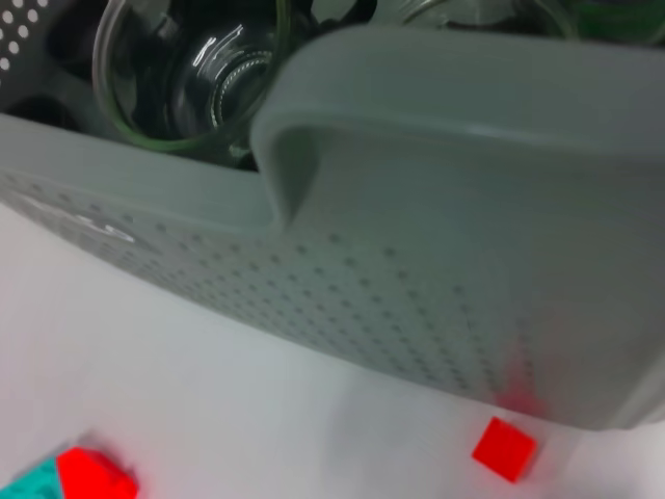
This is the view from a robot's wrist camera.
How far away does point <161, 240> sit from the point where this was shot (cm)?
Maybe 15.6 cm.
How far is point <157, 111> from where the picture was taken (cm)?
Around 25.4 cm.
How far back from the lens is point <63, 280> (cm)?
30.0 cm.
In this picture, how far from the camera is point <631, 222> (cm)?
Looks like 6.1 cm.
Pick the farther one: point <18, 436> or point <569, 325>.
Probably point <18, 436>.
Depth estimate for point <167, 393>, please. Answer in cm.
I'd say 26.1 cm.
